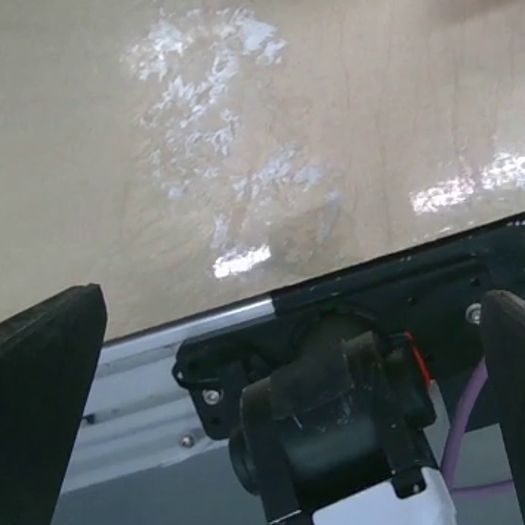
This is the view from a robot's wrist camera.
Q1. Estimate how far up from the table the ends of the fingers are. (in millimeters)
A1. 230 mm

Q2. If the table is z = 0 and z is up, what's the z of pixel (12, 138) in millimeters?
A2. 0 mm

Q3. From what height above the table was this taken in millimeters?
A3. 370 mm

